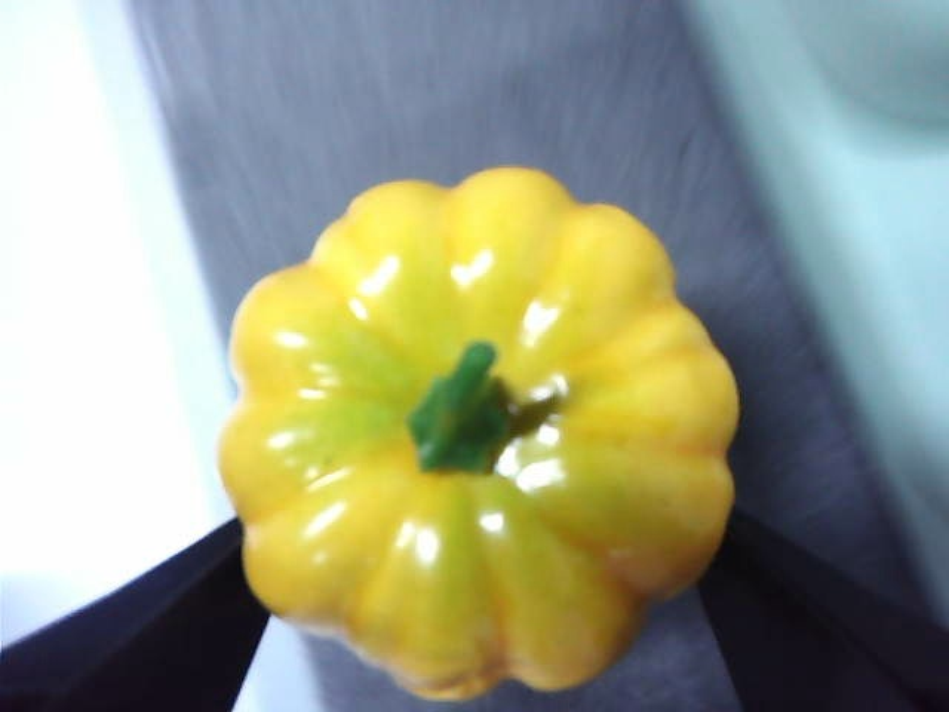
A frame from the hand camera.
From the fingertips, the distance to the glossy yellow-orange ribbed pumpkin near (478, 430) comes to 4 cm.
